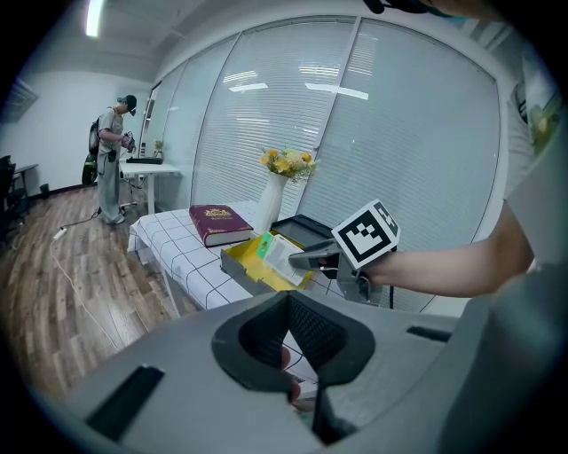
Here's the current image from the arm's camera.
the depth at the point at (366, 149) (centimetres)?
56.6 centimetres
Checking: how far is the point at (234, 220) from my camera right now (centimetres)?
45.9 centimetres
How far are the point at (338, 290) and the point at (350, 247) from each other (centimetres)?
25.1 centimetres
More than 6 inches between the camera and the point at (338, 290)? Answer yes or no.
yes
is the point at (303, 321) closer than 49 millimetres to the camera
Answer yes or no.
no
